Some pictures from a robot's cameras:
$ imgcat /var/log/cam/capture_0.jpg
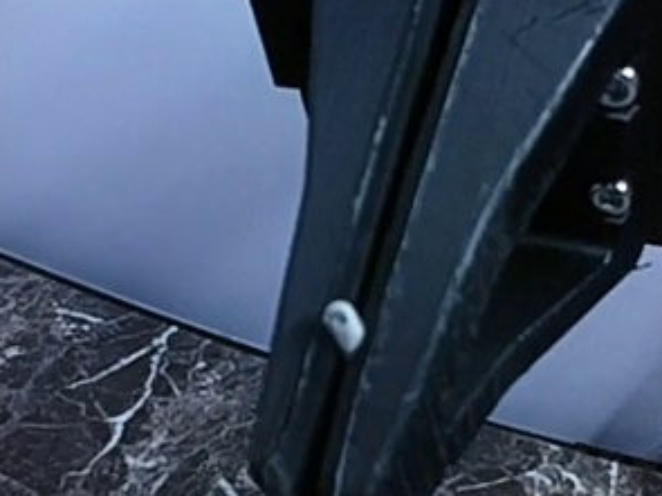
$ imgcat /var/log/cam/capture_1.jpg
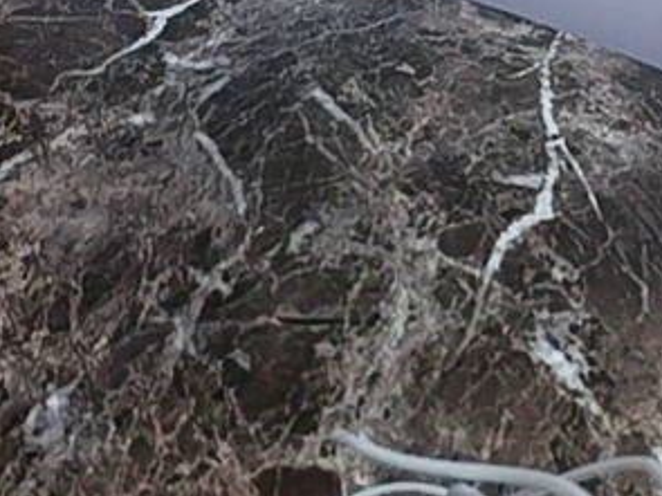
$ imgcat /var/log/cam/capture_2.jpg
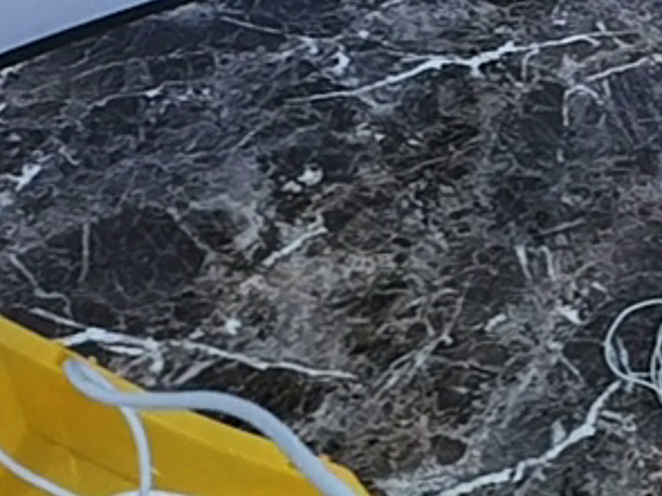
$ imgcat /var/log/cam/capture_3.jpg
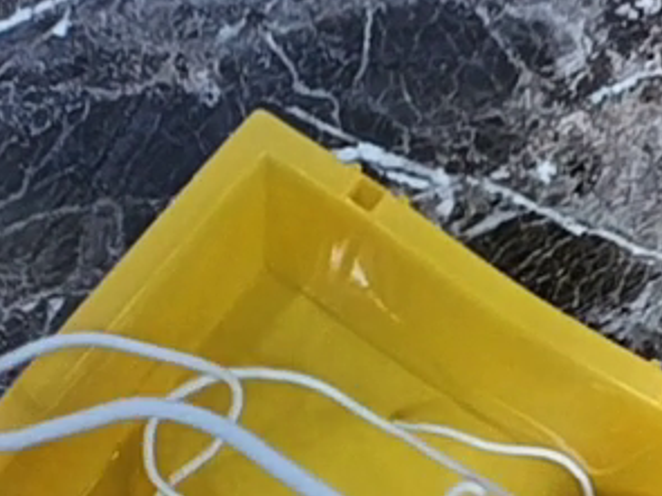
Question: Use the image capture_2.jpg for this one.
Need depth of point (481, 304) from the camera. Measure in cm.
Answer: ~40.4 centimetres

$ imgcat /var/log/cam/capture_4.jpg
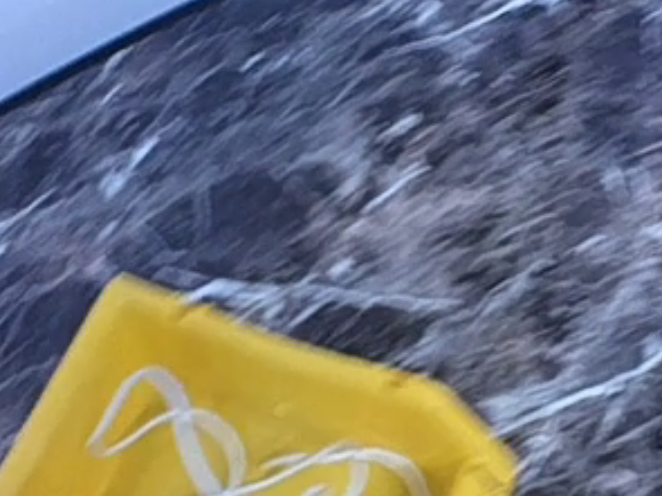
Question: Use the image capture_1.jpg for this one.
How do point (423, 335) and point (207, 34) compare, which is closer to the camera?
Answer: Point (423, 335)

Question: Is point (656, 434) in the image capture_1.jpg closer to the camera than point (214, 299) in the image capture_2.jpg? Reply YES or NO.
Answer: YES

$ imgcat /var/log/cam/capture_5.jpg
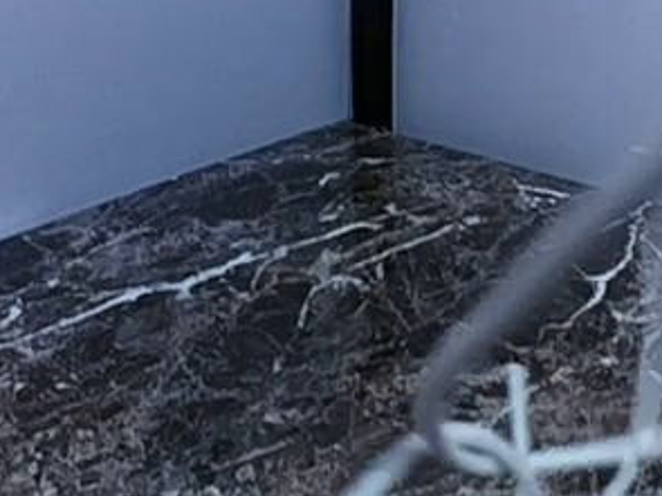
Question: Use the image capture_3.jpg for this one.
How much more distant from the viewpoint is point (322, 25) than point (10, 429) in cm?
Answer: ~13.9 centimetres

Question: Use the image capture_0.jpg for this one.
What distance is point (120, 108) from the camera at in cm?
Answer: ~63.1 centimetres

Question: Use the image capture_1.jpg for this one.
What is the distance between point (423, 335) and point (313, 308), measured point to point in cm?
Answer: ~2.8 centimetres

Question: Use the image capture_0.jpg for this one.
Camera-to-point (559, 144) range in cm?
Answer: ~8.3 centimetres

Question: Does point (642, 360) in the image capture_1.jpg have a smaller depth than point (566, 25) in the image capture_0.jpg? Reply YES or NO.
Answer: NO

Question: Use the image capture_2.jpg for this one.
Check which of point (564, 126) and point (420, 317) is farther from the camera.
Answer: Point (564, 126)

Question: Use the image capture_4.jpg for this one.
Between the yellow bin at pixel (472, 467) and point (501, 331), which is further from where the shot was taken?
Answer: Point (501, 331)

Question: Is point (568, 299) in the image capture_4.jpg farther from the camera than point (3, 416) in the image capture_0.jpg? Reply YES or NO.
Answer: NO

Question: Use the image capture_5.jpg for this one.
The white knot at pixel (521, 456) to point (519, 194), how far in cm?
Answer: ~27.1 centimetres

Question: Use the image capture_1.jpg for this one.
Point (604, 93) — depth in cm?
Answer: ~31.5 centimetres

